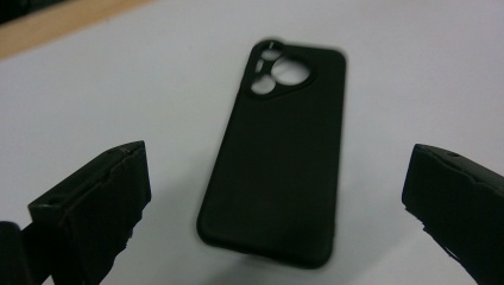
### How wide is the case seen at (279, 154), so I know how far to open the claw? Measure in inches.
Approximately 3.0 inches.

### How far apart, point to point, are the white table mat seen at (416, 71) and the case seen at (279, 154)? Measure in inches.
Approximately 5.3 inches.

